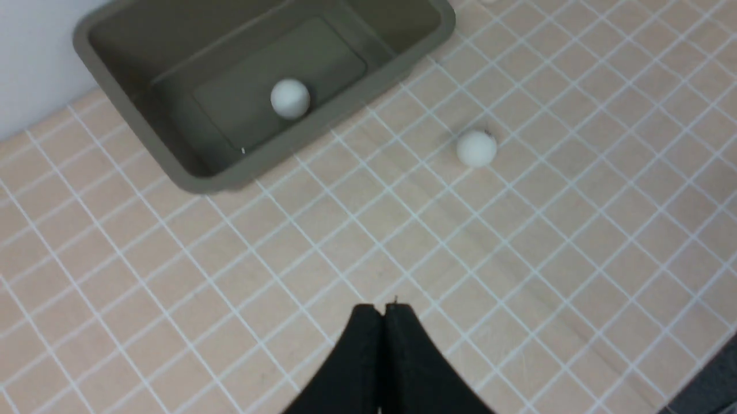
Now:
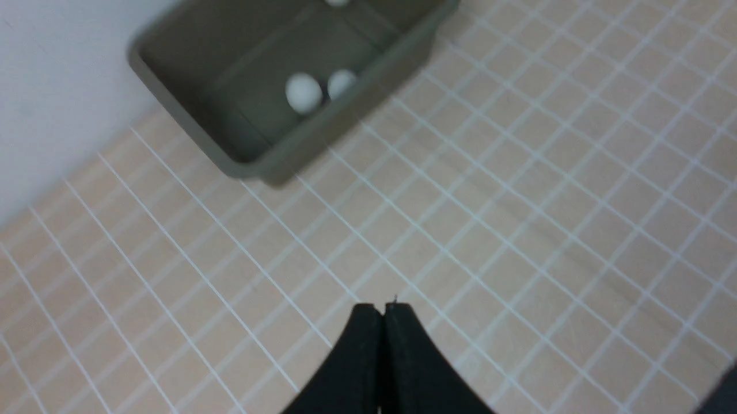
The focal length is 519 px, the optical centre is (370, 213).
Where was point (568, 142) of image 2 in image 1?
[541, 172]
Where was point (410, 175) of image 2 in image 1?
[378, 191]
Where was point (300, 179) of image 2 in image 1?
[258, 182]
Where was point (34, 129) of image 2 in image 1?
out of view
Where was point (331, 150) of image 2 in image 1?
[294, 153]
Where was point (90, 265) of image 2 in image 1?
[10, 259]
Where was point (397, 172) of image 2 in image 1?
[364, 185]
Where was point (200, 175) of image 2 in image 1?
[143, 165]
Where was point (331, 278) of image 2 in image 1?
[285, 297]
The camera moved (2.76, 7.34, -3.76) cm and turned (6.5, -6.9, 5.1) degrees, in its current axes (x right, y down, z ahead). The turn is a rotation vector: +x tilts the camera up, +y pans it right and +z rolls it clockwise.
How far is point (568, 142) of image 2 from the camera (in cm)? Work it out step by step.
In image 1: (541, 172)
Lens distortion: small
Without the rotation = (541, 172) rotated by (-6.5, 6.9, -5.1) degrees = (611, 212)
Parallax in y = 212 - 142 = 70 px
Pixels from centre = 212 - 213 = -1 px
Depth = (focal length * move down - pixels from centre * move ahead) / parallax = (519 * 7.34 - (-1) * (-3.76)) / 70 = (3809.46 - 3.76) / 70 = 3805.7 / 70 = 54.4 cm
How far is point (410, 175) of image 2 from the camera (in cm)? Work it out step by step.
In image 1: (378, 191)
Lens distortion: small
Without the rotation = (378, 191) rotated by (-6.5, 6.9, -5.1) degrees = (442, 247)
Parallax in y = 247 - 175 = 72 px
Pixels from centre = 247 - 213 = 34 px
Depth = (focal length * move down - pixels from centre * move ahead) / parallax = (519 * 7.34 - 34 * (-3.76)) / 72 = (3809.46 - (-127.84)) / 72 = 3937.3 / 72 = 54.7 cm
